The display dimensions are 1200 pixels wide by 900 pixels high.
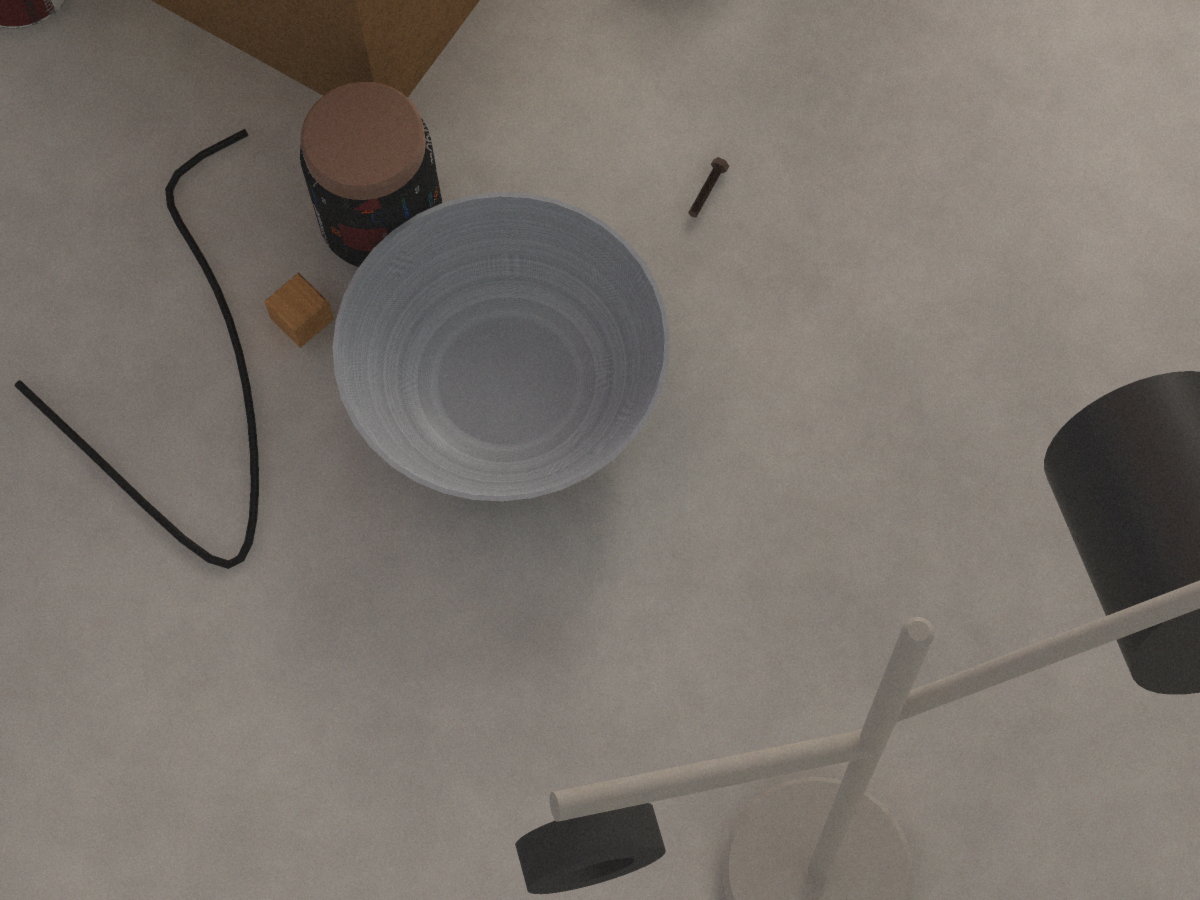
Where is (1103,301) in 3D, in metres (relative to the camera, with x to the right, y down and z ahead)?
(0.296, -0.087, 1.296)

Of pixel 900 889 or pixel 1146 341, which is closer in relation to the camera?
pixel 900 889

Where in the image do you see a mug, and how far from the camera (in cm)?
[1138, 513], 84.2 cm

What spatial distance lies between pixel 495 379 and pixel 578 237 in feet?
0.313

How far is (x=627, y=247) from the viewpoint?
124.8 centimetres

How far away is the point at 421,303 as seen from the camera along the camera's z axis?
128.3 cm

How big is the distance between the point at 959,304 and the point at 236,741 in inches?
19.19

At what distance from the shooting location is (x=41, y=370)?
1.292 metres

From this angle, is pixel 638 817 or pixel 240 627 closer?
pixel 638 817

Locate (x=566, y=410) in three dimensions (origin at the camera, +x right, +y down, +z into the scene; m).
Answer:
(-0.019, -0.023, 1.273)

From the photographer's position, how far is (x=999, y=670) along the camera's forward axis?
83.2 cm

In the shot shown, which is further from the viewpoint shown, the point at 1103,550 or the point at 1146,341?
the point at 1146,341

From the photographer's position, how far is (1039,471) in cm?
125.9

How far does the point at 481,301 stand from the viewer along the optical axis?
1.295 metres

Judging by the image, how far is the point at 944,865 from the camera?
1.179 meters

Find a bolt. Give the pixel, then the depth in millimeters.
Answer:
(708,185), 1320 millimeters

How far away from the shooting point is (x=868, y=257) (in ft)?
4.294

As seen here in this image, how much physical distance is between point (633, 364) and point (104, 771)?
37.1 cm

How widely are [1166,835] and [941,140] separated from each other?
0.435 metres
